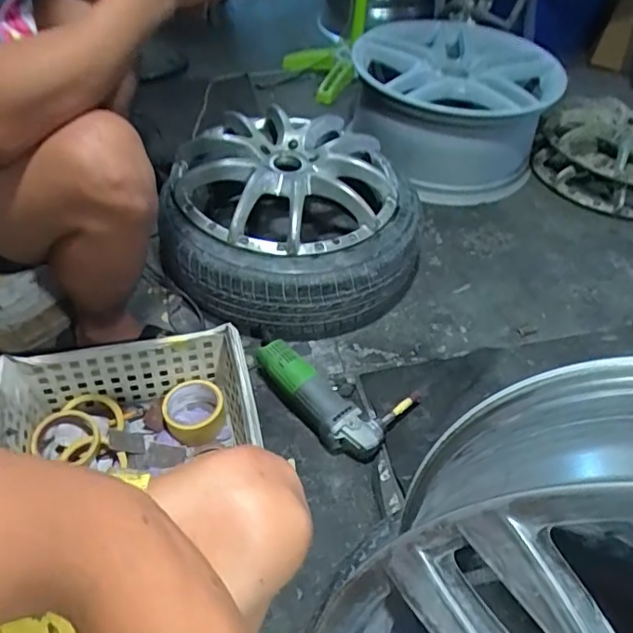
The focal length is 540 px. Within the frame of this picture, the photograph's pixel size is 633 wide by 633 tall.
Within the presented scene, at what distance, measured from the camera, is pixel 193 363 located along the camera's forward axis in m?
0.853

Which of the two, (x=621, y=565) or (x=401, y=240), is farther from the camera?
(x=401, y=240)

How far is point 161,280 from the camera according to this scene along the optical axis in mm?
1074

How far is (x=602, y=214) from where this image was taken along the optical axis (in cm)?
133.7

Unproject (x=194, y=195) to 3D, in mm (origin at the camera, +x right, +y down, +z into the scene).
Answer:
(-238, -235, 1044)

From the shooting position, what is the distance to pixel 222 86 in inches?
62.52

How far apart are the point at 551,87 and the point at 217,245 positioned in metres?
0.912

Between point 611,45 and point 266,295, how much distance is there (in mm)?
1671

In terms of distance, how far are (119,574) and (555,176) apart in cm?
136.1

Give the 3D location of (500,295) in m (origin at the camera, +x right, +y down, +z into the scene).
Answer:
(0.383, -0.044, 1.117)

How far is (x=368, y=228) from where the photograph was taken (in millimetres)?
969

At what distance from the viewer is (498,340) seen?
3.362 feet

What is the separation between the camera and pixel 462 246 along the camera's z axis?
1.222 meters

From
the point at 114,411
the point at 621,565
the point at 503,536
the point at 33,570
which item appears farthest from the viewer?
the point at 114,411

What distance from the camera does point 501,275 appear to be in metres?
1.163

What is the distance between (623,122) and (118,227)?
137.4 cm

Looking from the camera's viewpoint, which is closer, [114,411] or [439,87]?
[114,411]

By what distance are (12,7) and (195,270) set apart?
0.452 meters

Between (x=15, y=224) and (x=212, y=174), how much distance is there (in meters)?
0.385

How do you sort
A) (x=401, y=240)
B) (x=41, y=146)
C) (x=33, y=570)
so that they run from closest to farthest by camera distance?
1. (x=33, y=570)
2. (x=41, y=146)
3. (x=401, y=240)

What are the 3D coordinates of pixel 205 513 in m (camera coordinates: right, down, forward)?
(-0.069, 0.122, 0.332)

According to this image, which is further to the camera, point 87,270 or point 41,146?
point 87,270

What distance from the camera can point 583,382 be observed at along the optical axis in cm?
45.8
